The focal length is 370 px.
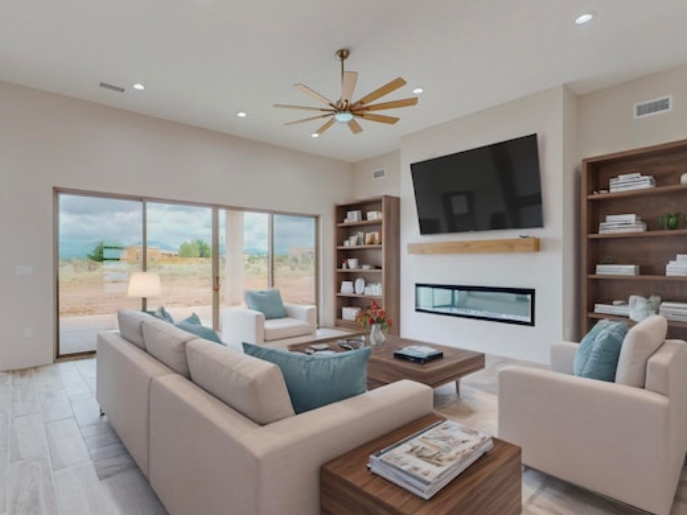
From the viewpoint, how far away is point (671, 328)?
12.6 feet

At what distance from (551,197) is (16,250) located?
6057 mm

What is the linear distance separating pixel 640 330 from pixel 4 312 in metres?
5.65

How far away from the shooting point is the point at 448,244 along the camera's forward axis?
203 inches

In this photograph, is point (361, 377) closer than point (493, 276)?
Yes

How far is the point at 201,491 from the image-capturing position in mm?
1393

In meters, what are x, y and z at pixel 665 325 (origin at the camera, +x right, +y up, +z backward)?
(1.86, -0.39, -2.16)

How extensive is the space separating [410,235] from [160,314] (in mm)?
3952

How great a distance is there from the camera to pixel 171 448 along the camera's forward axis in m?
1.63

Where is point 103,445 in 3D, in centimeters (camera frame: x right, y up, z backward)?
(-160, -125, -244)

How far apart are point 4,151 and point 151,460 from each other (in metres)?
4.14

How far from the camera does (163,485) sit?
1.72 m

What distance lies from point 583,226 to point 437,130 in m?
2.32

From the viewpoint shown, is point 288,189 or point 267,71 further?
point 288,189

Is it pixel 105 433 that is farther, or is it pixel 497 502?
pixel 105 433

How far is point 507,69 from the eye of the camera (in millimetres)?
3841

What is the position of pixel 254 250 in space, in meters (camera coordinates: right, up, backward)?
(-1.51, 0.12, -6.26)

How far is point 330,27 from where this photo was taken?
312 cm

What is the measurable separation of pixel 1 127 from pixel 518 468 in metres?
5.59

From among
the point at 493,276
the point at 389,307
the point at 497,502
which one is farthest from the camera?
the point at 389,307

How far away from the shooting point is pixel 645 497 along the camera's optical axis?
166 centimetres

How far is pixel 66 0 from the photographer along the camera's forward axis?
2.79m

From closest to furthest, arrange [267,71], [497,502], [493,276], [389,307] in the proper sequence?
[497,502] → [267,71] → [493,276] → [389,307]
